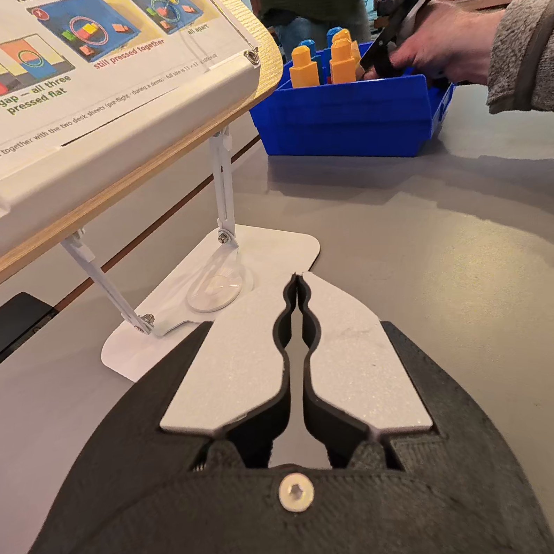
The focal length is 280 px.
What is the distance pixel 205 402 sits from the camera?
68mm

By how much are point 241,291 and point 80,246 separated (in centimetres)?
14.9

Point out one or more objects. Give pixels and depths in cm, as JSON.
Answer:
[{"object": "bin", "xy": [344, 122], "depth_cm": 42.1}, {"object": "instruction sheet", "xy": [89, 72], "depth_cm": 18.2}, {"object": "grey table", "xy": [435, 287], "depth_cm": 24.5}]

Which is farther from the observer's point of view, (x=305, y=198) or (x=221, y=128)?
(x=305, y=198)

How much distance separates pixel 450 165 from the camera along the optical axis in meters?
0.371

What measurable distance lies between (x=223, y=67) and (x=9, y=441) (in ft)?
1.147

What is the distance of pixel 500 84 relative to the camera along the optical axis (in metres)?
0.302

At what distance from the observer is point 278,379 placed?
0.073 meters

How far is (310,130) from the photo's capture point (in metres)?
0.457

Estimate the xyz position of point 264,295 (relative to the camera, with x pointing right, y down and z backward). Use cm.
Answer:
(-0.4, 0.8, -10.8)

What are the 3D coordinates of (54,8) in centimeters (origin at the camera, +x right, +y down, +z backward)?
(-12.7, -15.3, -18.6)

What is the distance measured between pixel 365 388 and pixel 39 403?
1.099 feet

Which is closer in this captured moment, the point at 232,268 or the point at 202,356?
the point at 202,356

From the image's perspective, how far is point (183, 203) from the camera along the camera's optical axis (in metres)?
0.496

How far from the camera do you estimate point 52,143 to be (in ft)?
0.523

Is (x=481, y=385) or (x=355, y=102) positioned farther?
(x=355, y=102)

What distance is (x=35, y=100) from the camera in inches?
6.44

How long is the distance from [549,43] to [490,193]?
0.445 feet
